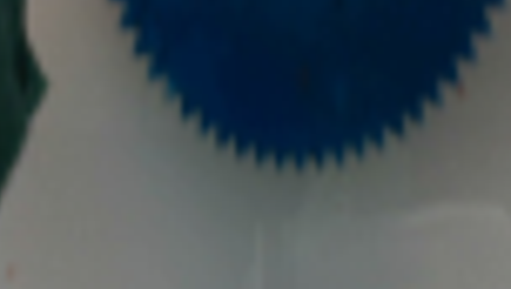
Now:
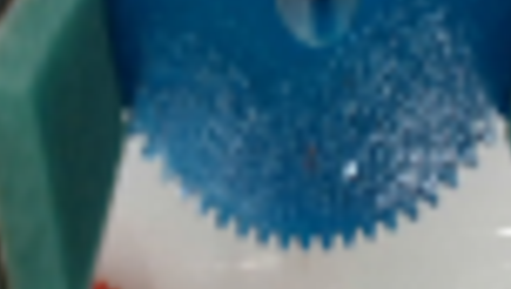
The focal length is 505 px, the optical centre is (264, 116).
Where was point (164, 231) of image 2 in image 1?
out of view
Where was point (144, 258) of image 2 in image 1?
out of view
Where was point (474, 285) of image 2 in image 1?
out of view
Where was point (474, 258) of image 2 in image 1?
out of view
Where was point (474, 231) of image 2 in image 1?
out of view
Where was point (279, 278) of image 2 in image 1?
out of view
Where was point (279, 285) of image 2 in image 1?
out of view
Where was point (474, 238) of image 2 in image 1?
out of view
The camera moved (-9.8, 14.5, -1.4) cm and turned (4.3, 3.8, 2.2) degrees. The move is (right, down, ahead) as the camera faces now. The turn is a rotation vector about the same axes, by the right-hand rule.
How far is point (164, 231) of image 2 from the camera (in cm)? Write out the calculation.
In image 1: out of view, so can't triangulate
Estimated depth: about 25.4 cm
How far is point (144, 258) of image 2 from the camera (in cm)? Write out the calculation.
In image 1: out of view, so can't triangulate
Estimated depth: about 25.8 cm
